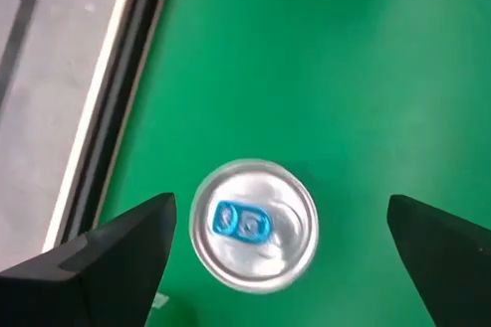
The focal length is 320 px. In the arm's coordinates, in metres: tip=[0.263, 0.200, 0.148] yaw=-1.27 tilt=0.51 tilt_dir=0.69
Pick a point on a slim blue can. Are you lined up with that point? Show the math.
Slim blue can: pixel (253, 224)
Where the gripper would land: (287, 205)
Offset right in the image ≈ -0.013 m
Offset up in the image ≈ -0.008 m
Image right, in the arm's axes = (cos(yaw), sin(yaw)) = (cos(-1.27), sin(-1.27)) = (0.296, -0.955)
Image up, in the arm's axes = (-sin(yaw), cos(yaw)) = (0.955, 0.296)
Move = offset right × image right + offset up × image up = -0.013 × (0.296, -0.955) + (-0.008) × (0.955, 0.296) = (-0.011, 0.010) m
Goal = tip + move = (0.263, 0.200) + (-0.011, 0.010) = (0.252, 0.210) m
Distance to move = √((-0.011)² + 0.010²) = 0.015 m
Lined up (within 0.02 m)? 0.015 < 0.02, so yes
